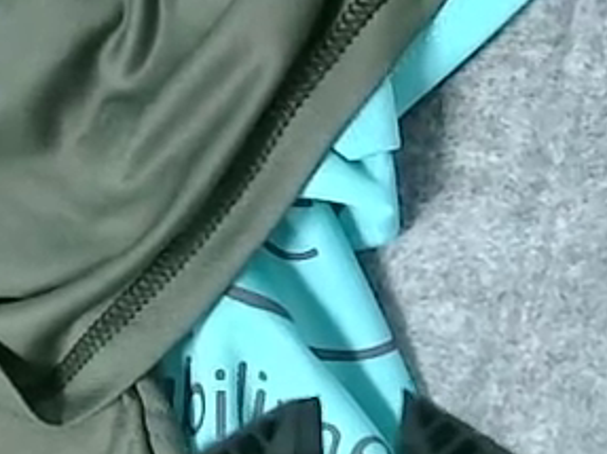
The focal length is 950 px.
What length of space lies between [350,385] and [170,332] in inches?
1.83

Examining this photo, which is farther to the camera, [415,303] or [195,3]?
[415,303]

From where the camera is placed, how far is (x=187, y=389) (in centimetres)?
23.9

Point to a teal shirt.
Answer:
(337, 366)

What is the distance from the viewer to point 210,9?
221 mm

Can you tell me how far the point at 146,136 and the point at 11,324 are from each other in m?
0.055

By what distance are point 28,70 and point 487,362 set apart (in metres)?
0.130

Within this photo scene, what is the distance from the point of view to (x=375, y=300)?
0.238 m

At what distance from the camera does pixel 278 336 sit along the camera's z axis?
229 millimetres

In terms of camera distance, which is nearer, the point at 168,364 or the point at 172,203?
the point at 172,203

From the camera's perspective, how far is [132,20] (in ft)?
0.744

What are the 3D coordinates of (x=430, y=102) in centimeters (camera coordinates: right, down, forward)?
(3.3, -3.2, 24.5)

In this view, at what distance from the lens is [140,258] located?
0.719ft

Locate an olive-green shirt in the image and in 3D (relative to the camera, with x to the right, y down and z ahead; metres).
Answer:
[125,72], at (-0.042, -0.036, 0.230)

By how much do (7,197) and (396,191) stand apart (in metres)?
0.092

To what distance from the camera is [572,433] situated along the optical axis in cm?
22.7

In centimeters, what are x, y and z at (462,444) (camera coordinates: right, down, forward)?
(1.9, 2.7, 11.5)

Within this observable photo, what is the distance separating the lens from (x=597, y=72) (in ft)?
0.759

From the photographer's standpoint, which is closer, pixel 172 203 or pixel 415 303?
pixel 172 203
